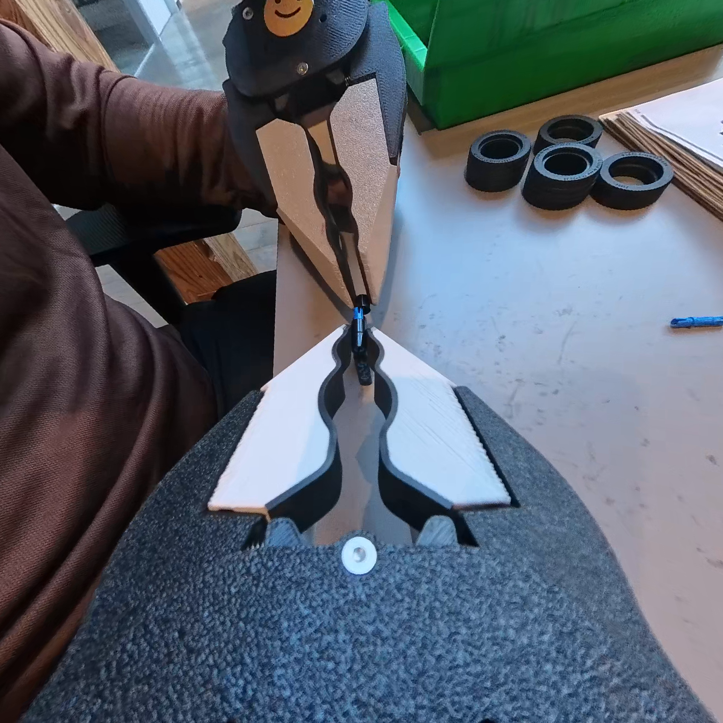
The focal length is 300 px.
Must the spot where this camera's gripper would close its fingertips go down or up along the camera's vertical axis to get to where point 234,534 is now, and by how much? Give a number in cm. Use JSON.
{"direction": "down", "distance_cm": 4.7}

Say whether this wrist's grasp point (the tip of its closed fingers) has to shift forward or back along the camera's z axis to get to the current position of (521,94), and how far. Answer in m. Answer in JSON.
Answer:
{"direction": "forward", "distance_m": 0.119}

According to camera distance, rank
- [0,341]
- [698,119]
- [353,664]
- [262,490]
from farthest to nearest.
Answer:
1. [698,119]
2. [0,341]
3. [262,490]
4. [353,664]

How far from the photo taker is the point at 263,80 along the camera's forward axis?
0.15 meters

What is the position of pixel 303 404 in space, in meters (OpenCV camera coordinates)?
(-0.017, 0.013, 0.090)

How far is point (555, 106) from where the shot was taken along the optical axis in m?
0.27

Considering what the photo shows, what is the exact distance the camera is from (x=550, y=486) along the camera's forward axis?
6.8 centimetres

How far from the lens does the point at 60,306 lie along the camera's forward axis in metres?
0.20

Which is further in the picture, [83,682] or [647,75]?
[647,75]

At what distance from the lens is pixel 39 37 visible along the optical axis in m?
0.45

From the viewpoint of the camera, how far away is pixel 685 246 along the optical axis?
18.7cm

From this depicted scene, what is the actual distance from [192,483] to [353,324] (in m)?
0.10

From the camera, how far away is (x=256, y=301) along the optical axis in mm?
359

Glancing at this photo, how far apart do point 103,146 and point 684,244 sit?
45.1cm

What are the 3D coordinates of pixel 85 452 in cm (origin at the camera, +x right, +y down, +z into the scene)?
(-16.3, 5.3, 17.9)

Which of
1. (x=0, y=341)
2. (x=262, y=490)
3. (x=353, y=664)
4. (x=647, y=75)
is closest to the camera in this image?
(x=353, y=664)

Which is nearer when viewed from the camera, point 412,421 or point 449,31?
point 412,421

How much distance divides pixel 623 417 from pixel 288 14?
254mm

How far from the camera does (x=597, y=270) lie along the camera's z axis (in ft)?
0.62

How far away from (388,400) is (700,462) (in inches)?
5.96

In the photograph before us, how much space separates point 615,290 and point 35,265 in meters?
0.37

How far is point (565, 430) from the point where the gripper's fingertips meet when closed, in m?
0.11

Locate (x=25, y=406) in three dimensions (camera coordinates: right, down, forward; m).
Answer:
(-0.185, 0.025, 0.167)

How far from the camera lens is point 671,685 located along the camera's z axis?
0.136 ft

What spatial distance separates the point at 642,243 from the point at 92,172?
0.45 meters

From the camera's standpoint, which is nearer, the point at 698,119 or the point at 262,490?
the point at 262,490

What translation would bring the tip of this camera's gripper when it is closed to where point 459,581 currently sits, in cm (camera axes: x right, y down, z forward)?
(1.6, 4.9, -10.4)
